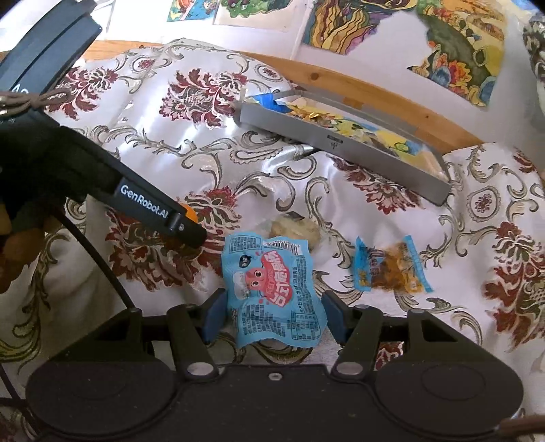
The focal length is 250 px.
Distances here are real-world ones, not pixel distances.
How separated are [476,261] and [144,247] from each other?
349 millimetres

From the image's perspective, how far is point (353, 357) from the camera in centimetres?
6.1

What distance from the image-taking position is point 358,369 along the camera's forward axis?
0.181 feet

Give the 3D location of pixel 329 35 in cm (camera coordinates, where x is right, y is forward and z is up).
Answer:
(14.3, 51.7, 53.3)

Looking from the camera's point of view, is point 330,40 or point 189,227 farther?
point 330,40

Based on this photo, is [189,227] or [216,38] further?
[216,38]

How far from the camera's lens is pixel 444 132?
46.5 centimetres

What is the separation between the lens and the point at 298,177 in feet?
0.996

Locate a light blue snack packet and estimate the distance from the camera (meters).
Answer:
[272,287], 0.140 meters

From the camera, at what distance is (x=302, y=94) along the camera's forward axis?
553 millimetres

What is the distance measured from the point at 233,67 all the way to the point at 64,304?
1.680 ft

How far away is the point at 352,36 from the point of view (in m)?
0.499

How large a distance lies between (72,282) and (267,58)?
0.656 meters

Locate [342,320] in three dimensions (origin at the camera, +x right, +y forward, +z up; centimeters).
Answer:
(2.7, 9.5, -3.5)

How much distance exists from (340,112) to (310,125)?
251 millimetres

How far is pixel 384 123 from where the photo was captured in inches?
20.11

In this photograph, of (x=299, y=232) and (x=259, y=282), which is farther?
(x=299, y=232)

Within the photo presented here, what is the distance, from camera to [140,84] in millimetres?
357
